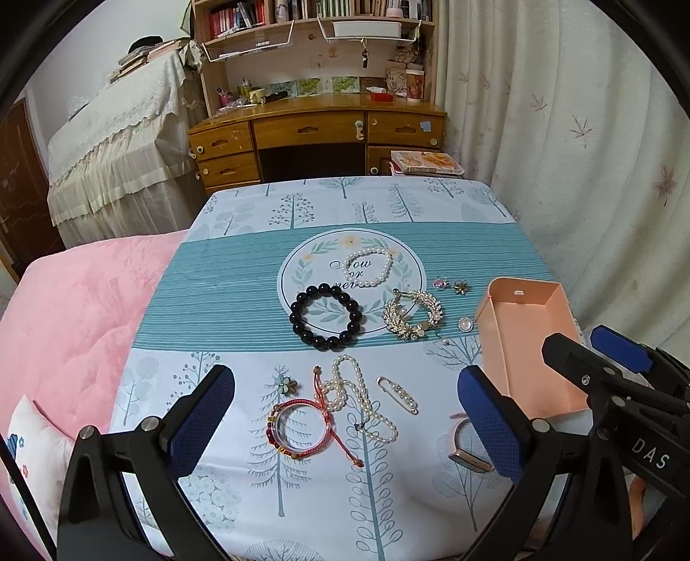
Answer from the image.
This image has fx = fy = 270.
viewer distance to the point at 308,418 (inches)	9.5
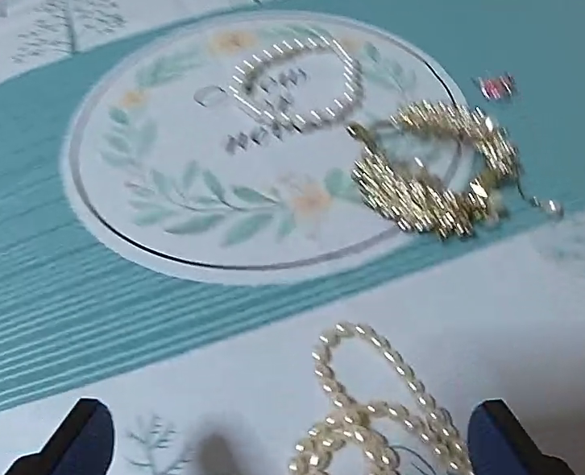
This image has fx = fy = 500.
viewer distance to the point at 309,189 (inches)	8.1
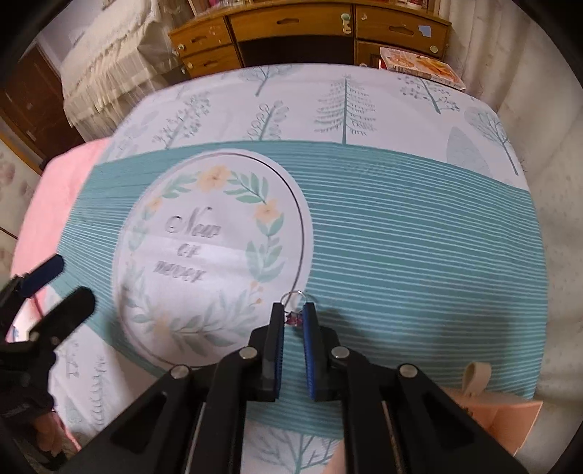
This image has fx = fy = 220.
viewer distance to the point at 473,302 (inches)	4.7
